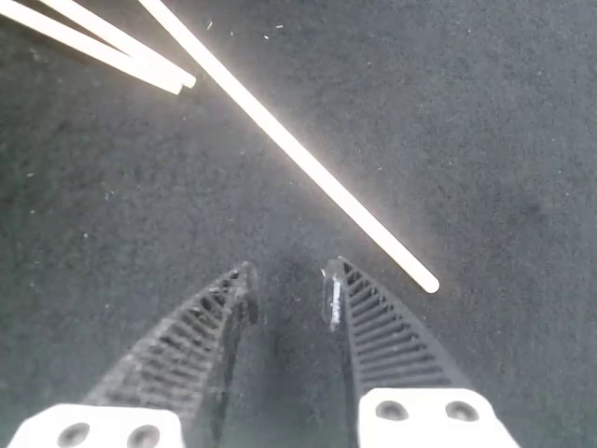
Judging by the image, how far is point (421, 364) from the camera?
9.0 centimetres

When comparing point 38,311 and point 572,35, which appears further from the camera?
point 572,35

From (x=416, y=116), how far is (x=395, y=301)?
0.305 ft

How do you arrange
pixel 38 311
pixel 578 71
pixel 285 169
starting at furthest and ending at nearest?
pixel 578 71
pixel 285 169
pixel 38 311

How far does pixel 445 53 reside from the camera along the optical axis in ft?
0.597

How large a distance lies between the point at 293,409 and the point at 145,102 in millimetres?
120

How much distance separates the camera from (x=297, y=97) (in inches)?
6.52

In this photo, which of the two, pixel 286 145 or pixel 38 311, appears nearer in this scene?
pixel 38 311

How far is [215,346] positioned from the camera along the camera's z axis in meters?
0.096

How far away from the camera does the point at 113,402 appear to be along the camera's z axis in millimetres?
80

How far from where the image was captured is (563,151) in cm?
18.2

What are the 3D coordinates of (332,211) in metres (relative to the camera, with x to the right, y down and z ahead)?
(0.015, -0.003, 0.158)

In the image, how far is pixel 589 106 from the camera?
19.0cm

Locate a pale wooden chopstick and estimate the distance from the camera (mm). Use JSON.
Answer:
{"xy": [288, 147], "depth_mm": 161}

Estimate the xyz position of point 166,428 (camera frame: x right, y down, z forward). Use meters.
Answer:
(-0.021, 0.035, 0.072)

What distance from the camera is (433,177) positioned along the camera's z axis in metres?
0.169
